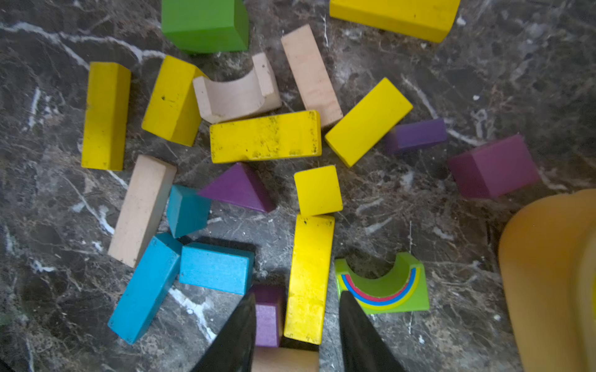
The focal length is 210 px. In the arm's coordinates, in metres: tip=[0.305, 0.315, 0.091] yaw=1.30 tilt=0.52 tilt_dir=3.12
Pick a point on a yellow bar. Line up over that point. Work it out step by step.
Yellow bar: at (309, 276)
Where the gripper would land: (310, 258)
Error right in the picture ~ -0.001 m
Error up in the picture ~ -0.013 m
Picture right, in the arm's axes = (cos(yaw), sin(yaw)) = (cos(1.30), sin(1.30)) = (0.267, 0.964)
Picture up, in the arm's axes = (-sin(yaw), cos(yaw)) = (-0.964, 0.267)
Move = error right * picture right + error up * picture up = -0.001 * (0.267, 0.964) + (-0.013) * (-0.964, 0.267) = (0.012, -0.004) m
New position = tip + move = (0.305, 0.315) + (0.012, -0.004) = (0.317, 0.311) m
Distance to move = sqrt(0.012**2 + (-0.004)**2) = 0.013 m
Lined up before the move (within 0.02 m)? 0.013 < 0.02, so yes
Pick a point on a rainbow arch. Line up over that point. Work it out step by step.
Rainbow arch: at (384, 289)
Where the gripper would land: (310, 258)
Error right in the picture ~ 0.053 m
Error up in the picture ~ -0.016 m
Picture right, in the arm's axes = (cos(yaw), sin(yaw)) = (cos(1.30), sin(1.30)) = (0.267, 0.964)
Picture up, in the arm's axes = (-sin(yaw), cos(yaw)) = (-0.964, 0.267)
Move = error right * picture right + error up * picture up = 0.053 * (0.267, 0.964) + (-0.016) * (-0.964, 0.267) = (0.030, 0.047) m
New position = tip + move = (0.305, 0.315) + (0.030, 0.047) = (0.335, 0.362) m
Distance to move = sqrt(0.030**2 + 0.047**2) = 0.056 m
Lined up before the move (within 0.02 m)? 0.056 >= 0.02, so no
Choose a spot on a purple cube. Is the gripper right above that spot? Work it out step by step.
Purple cube: at (268, 314)
Where the gripper would land: (310, 258)
Error right in the picture ~ -0.029 m
Error up in the picture ~ -0.034 m
Picture right, in the arm's axes = (cos(yaw), sin(yaw)) = (cos(1.30), sin(1.30)) = (0.267, 0.964)
Picture up, in the arm's axes = (-sin(yaw), cos(yaw)) = (-0.964, 0.267)
Move = error right * picture right + error up * picture up = -0.029 * (0.267, 0.964) + (-0.034) * (-0.964, 0.267) = (0.025, -0.037) m
New position = tip + move = (0.305, 0.315) + (0.025, -0.037) = (0.330, 0.278) m
Distance to move = sqrt(0.025**2 + (-0.037)**2) = 0.045 m
Lined up (within 0.02 m)? 0.045 >= 0.02, so no
